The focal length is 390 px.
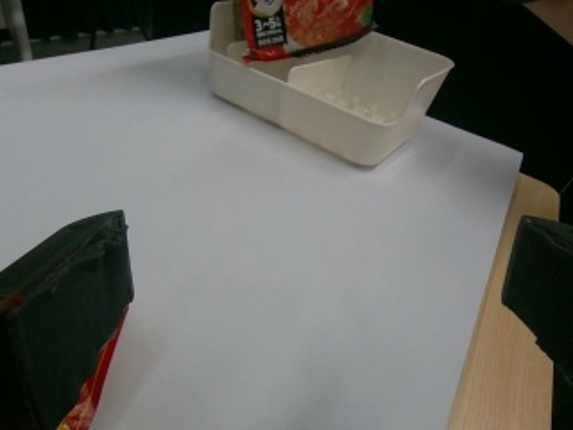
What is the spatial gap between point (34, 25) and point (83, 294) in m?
2.53

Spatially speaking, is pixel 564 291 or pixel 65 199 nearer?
pixel 564 291

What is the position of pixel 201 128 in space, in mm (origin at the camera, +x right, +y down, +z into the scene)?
(-83, -85, 378)

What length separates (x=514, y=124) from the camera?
571 millimetres

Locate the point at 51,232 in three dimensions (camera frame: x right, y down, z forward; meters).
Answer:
(-0.145, 0.011, 0.237)

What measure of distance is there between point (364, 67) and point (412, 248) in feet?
0.82

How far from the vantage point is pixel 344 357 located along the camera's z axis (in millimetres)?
210

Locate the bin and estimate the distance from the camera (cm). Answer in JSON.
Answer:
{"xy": [330, 85], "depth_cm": 45.1}

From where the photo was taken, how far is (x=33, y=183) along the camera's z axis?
26.8 cm

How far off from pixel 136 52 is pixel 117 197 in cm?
30.8

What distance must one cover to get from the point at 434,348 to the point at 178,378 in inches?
5.70

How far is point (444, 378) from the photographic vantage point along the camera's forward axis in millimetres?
212

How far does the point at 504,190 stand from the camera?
401 millimetres

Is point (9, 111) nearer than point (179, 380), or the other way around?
point (179, 380)

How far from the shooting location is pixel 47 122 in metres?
0.33

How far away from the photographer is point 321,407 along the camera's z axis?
18.6cm

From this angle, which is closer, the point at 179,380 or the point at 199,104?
the point at 179,380

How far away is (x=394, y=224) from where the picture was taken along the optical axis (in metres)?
0.32
